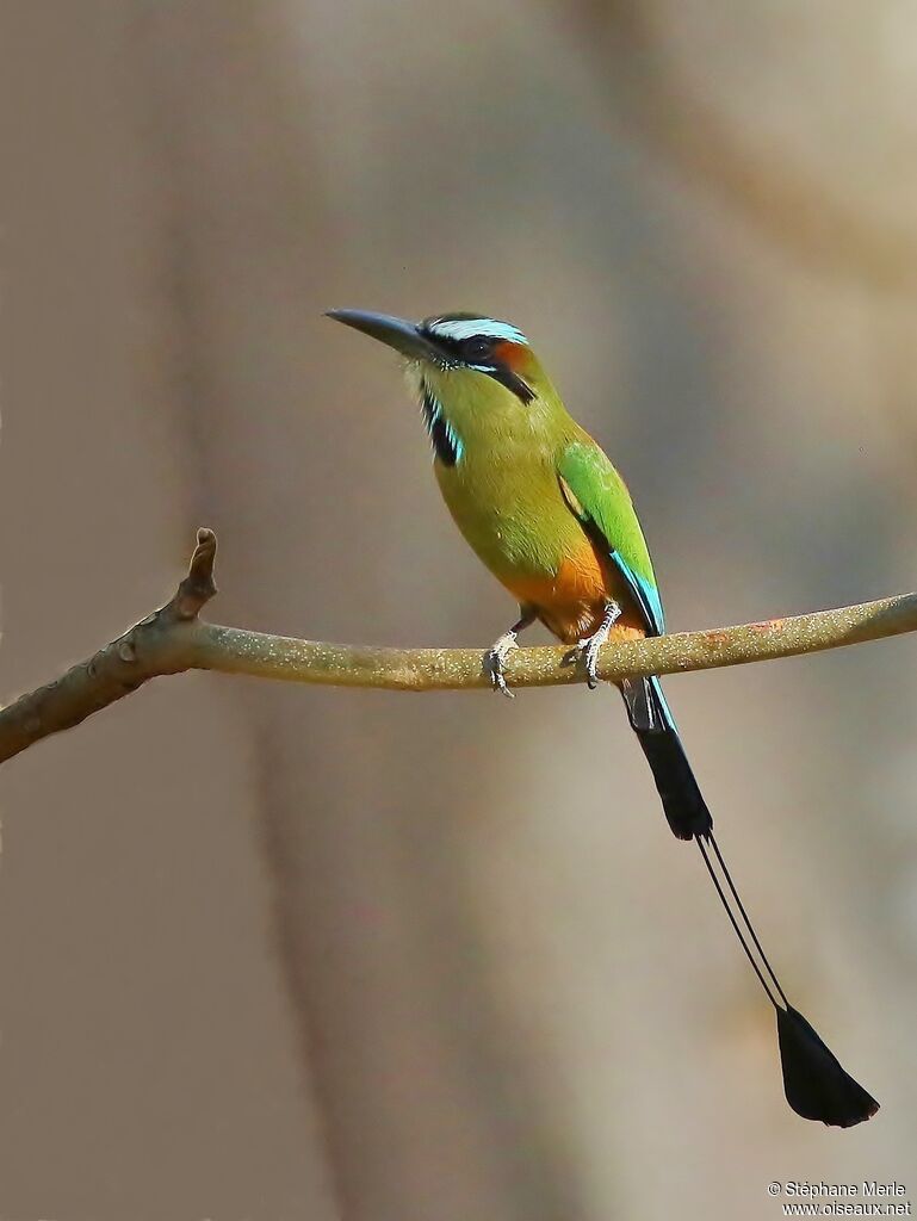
Exceeds 3 in in width: the perched bird located at <578, 586>?
[A] No
[B] Yes
-> [A] No
For this image, determine the depth of the perched bird located at <578, 586>.
[A] 25 in
[B] 35 in
-> [A] 25 in
